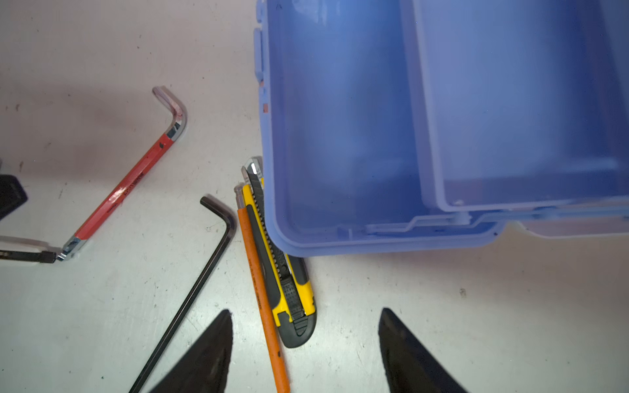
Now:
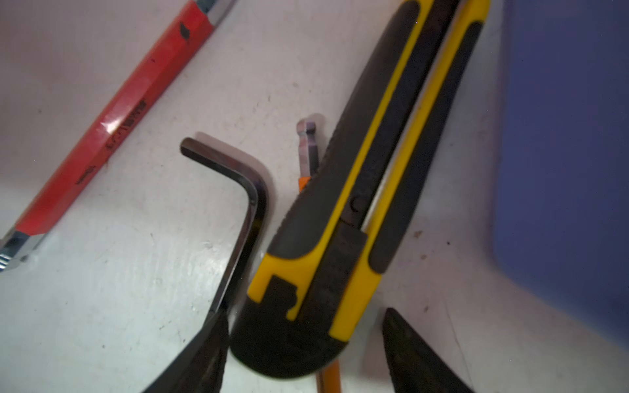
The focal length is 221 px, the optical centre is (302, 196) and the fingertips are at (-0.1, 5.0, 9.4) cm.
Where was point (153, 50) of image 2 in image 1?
[147, 153]
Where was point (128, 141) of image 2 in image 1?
[133, 191]
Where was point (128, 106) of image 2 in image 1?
[135, 176]
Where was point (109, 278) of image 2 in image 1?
[119, 260]
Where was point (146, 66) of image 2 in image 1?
[144, 160]
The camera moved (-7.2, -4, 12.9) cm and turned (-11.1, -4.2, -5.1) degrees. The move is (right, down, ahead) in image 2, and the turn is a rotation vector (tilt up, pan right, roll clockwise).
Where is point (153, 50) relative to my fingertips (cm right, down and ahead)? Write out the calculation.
Match in image 1: (147, 153)
Lens distortion: small
Corrected for the turn = (147, 153) rotated by (11.1, 4.2, 5.1) degrees = (168, 96)
Parallax in y = 96 - 50 = 46 px
Pixels from centre = 96 - 196 = -100 px
Depth = (focal length * move down - pixels from centre * move ahead) / parallax = (221 * (-4) - (-100) * 12.9) / 46 = (-884 - (-1290)) / 46 = 406 / 46 = 8.8 cm
Right of the camera: about -6.0 cm
Down from the camera: about -5.5 cm
From the fingertips = (right, down, depth) - fingertips = (-6.0, -5.5, 8.8) - (-0.1, 5.0, 9.4) = (-5.9, -10.5, -0.6) cm
Would closing now pinch that exact spot? no
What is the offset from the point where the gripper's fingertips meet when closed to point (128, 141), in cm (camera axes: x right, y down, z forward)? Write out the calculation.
Match in image 1: (133, 191)
Lens distortion: small
Corrected for the turn = (133, 191) rotated by (11.1, 4.2, 5.1) degrees = (156, 135)
Parallax in x = 156 - 128 = 28 px
Pixels from centre = 156 - 302 = -146 px
Depth = (focal length * move right - pixels from centre * move ahead) / parallax = (221 * (-7.2) - (-146) * 12.9) / 28 = (-1591.2 - (-1883.4)) / 28 = 292.2 / 28 = 10.4 cm
Right of the camera: about -8.2 cm
Down from the camera: about -2.4 cm
From the fingertips = (right, down, depth) - fingertips = (-8.2, -2.4, 10.4) - (-0.1, 5.0, 9.4) = (-8.1, -7.4, 1.0) cm
Would closing now pinch that exact spot? no
